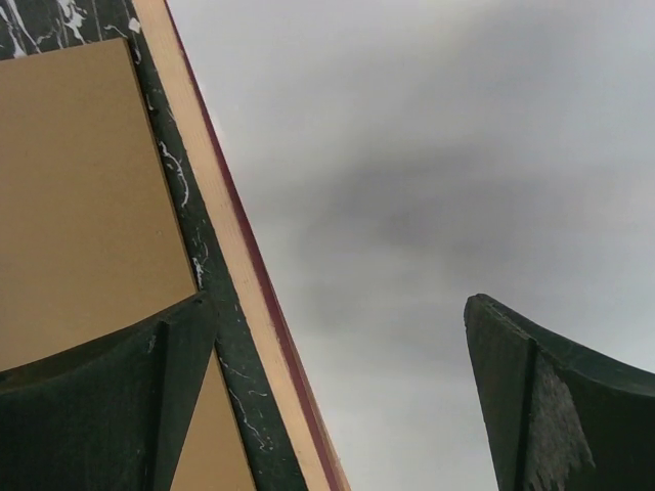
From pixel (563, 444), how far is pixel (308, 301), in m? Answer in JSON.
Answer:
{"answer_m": 0.17}
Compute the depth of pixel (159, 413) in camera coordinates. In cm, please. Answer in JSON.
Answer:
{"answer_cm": 11}
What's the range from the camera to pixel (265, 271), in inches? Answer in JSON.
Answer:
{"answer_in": 9}
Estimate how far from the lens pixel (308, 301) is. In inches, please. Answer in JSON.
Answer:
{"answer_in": 9}
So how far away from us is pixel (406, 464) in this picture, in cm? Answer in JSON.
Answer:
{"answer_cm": 26}
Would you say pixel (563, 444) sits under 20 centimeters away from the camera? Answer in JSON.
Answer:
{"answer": true}
